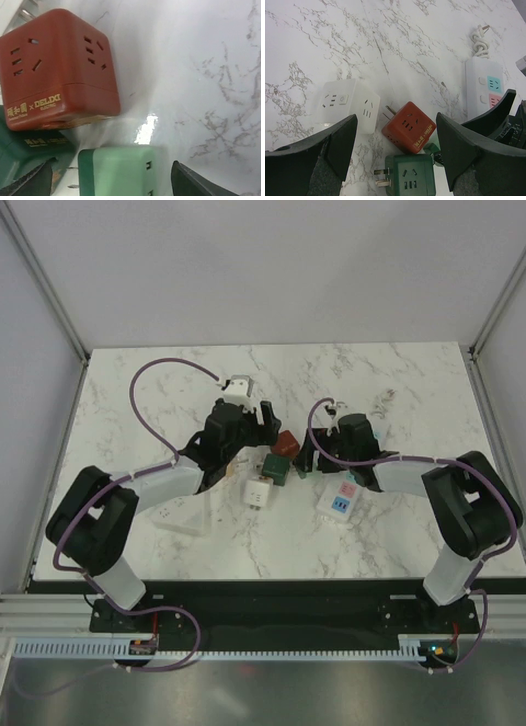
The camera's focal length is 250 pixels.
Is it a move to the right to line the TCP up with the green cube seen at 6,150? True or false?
false
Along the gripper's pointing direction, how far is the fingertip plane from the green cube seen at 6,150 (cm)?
~0.9 cm
